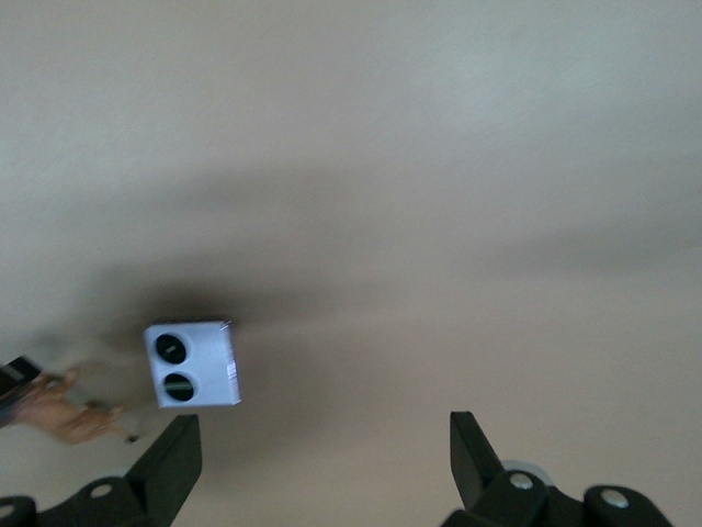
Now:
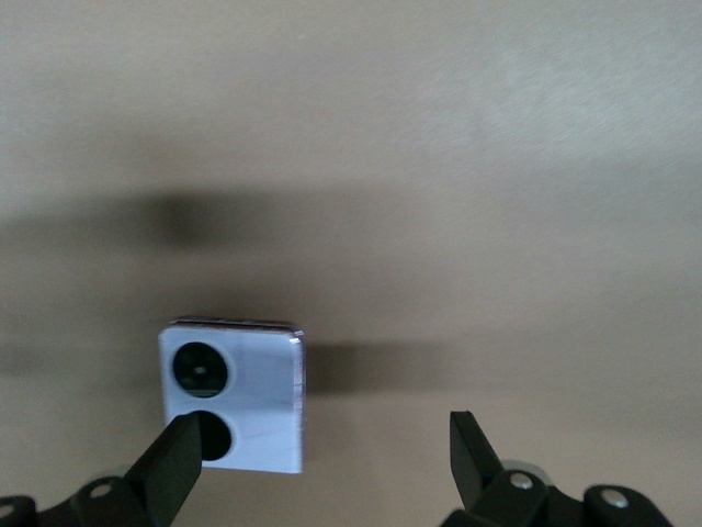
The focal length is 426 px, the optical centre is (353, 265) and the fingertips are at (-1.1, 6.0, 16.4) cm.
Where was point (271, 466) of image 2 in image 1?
[219, 401]
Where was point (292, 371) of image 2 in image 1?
[225, 346]
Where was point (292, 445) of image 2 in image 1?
[229, 388]
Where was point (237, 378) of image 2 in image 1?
[193, 352]
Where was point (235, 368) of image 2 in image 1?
[192, 346]
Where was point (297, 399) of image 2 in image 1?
[230, 362]
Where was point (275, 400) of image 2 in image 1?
[217, 363]
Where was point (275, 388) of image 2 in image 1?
[216, 356]
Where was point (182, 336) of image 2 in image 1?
[159, 330]
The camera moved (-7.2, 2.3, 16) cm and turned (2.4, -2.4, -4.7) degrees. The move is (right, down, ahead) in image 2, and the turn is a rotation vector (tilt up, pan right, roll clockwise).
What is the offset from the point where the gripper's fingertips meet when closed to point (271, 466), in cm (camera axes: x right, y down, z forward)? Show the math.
Match in image 1: (219, 401)
Lens distortion: small
Corrected for the turn = (219, 401) rotated by (-2.4, 2.4, 4.7) degrees = (225, 408)
Parallax in y = 408 - 466 = -58 px
Pixels from centre = 408 - 265 = 143 px
Depth = (focal length * move down - pixels from centre * move ahead) / parallax = (426 * 2.3 - 143 * 16) / (-58) = (979.8 - 2288) / (-58) = -1308.2 / (-58) = 22.6 cm
Right of the camera = (x - centre x) * depth / focal length = (271 - 353) * 22.6 / 426 = -4.4 cm
Down from the camera = (y - centre y) * depth / focal length = (466 - 265) * 22.6 / 426 = 10.7 cm
Offset = (right, down, depth) - fingertips = (-4.4, 10.7, 22.6) - (-1.1, 6.0, 16.4) = (-3.3, 4.7, 6.2) cm
Is that point where the fingertips would close? no
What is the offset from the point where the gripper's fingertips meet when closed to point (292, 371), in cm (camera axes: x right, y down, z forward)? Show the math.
Match in image 1: (225, 346)
Lens distortion: small
Corrected for the turn = (225, 346) rotated by (-2.4, 2.4, 4.7) degrees = (236, 354)
Parallax in x = 236 - 292 = -56 px
Pixels from centre = 236 - 353 = -117 px
Depth = (focal length * move right - pixels from centre * move ahead) / parallax = (426 * (-7.2) - (-117) * 16) / (-56) = (-3067.2 - (-1872)) / (-56) = -1195.2 / (-56) = 21.3 cm
Right of the camera = (x - centre x) * depth / focal length = (292 - 353) * 21.3 / 426 = -3.0 cm
Down from the camera = (y - centre y) * depth / focal length = (371 - 265) * 21.3 / 426 = 5.3 cm
Offset = (right, down, depth) - fingertips = (-3.0, 5.3, 21.3) - (-1.1, 6.0, 16.4) = (-1.9, -0.7, 4.9) cm
Is that point where the fingertips would close? no
